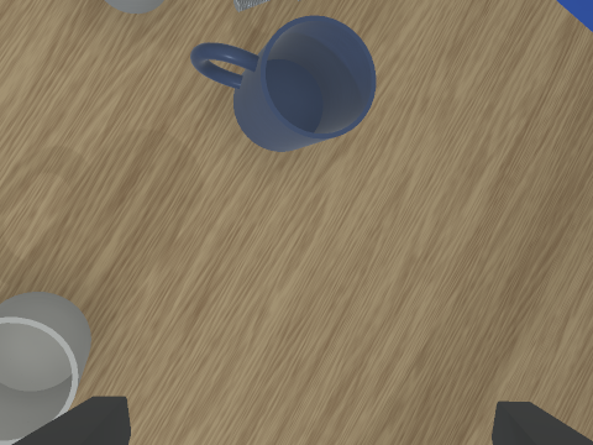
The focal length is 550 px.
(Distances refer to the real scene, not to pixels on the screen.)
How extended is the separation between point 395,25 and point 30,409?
37.0 centimetres

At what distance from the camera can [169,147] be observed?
1.266 feet

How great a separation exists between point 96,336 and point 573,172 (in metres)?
0.415

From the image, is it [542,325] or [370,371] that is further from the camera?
[542,325]

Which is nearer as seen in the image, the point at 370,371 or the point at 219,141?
the point at 219,141

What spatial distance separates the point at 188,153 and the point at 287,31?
0.390 ft

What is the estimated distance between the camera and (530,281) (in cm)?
47.3

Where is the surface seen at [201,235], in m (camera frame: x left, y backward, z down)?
(0.068, -0.394, 0.009)

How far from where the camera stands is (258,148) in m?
0.403

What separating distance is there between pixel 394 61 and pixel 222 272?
0.211 meters

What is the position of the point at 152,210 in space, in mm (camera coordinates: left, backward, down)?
(100, -384, -8)

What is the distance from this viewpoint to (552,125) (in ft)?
1.549

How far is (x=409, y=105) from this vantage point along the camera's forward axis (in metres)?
0.434

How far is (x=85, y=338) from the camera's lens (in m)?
0.351

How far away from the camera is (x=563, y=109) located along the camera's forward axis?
0.474 metres

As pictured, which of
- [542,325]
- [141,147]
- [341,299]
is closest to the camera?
[141,147]

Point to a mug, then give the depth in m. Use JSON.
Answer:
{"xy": [300, 83], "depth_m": 0.405}

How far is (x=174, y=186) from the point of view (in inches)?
15.27
